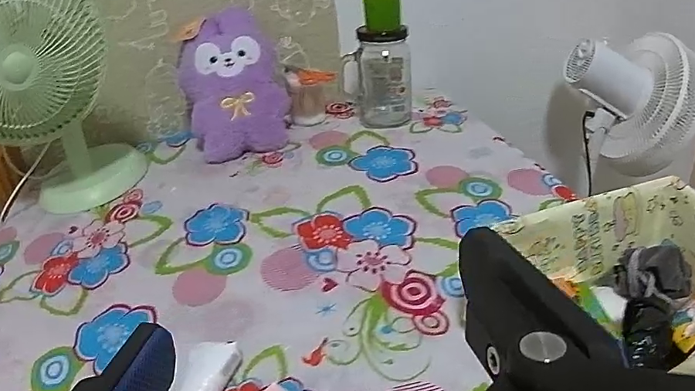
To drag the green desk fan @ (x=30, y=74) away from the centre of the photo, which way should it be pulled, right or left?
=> left
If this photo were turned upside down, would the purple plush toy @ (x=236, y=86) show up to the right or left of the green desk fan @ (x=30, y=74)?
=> left
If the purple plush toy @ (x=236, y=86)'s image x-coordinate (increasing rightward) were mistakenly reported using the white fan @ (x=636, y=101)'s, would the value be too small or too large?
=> too large
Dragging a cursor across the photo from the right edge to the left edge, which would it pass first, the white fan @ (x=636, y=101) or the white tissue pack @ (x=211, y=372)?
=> the white fan
